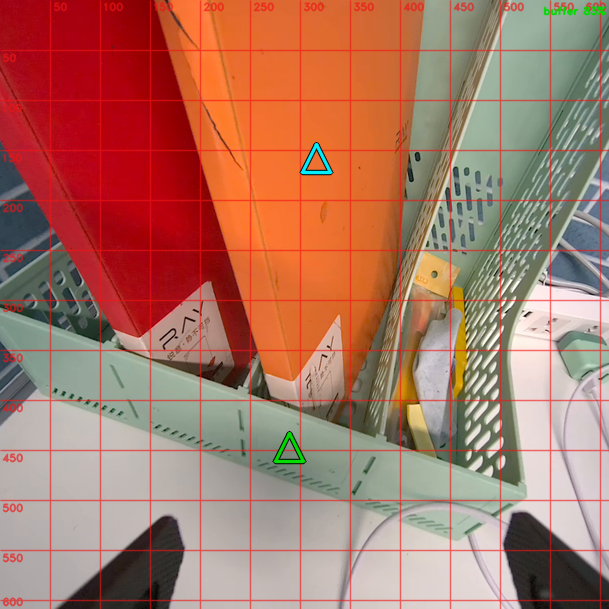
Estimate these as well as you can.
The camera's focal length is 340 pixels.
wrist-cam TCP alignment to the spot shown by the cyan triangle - Left by 1.3 cm, up by 8.2 cm.
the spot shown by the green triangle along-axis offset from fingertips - 9.3 cm.
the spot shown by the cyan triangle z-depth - 15.5 cm.
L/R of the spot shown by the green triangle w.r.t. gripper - Left.
